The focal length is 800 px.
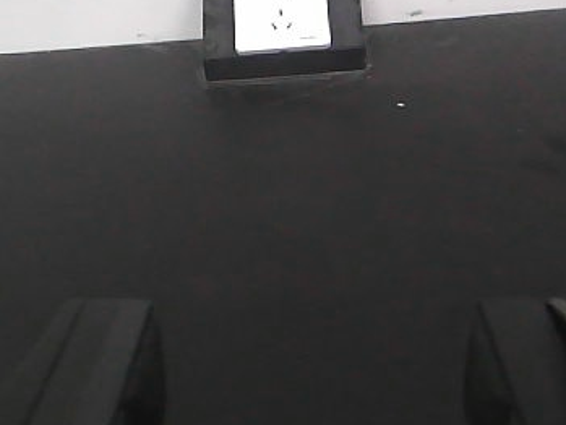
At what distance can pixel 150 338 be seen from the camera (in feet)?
0.367

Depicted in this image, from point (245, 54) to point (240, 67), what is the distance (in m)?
0.013

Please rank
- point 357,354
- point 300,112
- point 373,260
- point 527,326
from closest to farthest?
point 527,326, point 357,354, point 373,260, point 300,112

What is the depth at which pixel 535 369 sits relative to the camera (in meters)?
0.099

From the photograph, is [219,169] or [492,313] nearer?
[492,313]

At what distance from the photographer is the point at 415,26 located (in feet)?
2.501

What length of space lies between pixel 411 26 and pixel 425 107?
0.481ft

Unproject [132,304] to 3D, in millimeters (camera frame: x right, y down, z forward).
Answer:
(-21, 13, 115)

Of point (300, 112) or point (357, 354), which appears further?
point (300, 112)

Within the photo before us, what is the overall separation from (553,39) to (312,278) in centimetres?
36.1

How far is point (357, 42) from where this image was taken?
699mm

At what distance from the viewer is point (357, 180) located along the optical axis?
588 mm

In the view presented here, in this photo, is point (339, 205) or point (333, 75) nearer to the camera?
point (339, 205)

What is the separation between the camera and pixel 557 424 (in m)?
0.091

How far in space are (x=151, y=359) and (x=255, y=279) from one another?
1.339 ft

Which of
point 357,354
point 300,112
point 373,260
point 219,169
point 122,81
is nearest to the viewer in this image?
point 357,354

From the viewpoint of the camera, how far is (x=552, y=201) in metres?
0.548

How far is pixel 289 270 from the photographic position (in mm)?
525

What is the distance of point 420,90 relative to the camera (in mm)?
674

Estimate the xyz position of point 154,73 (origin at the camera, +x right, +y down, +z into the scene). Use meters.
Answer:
(-0.119, -0.129, 0.742)

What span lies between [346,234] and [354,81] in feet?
0.652

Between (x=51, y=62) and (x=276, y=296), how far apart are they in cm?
40.3

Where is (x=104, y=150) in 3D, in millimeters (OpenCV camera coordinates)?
(-144, -51, 653)
